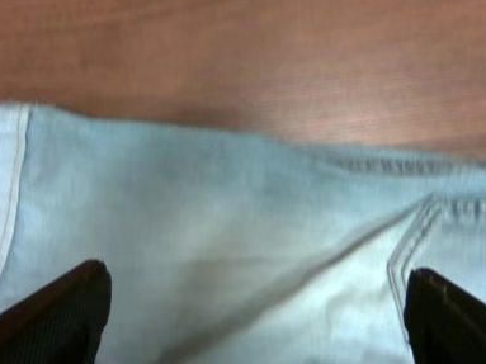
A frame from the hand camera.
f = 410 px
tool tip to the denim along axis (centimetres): 17.6
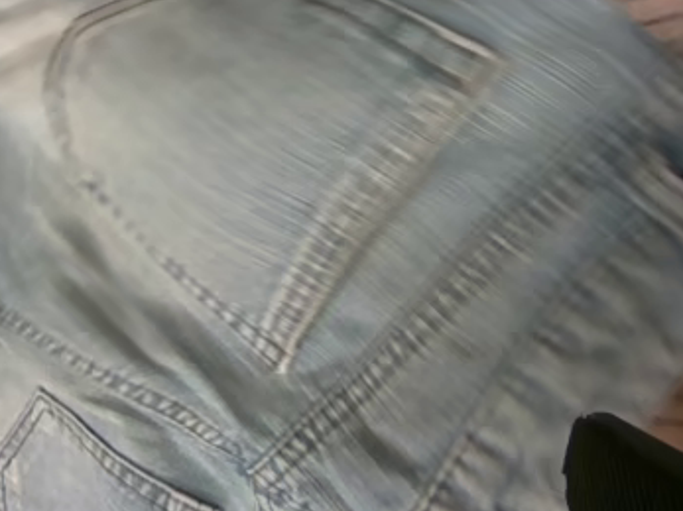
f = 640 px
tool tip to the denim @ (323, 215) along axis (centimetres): 13.0
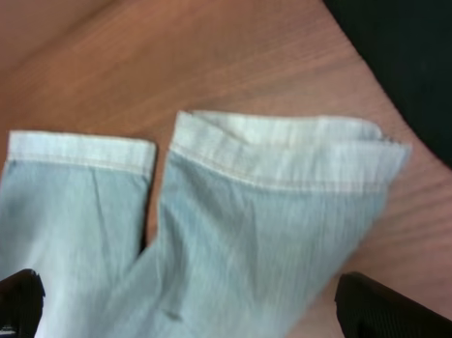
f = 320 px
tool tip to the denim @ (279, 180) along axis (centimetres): 16.5
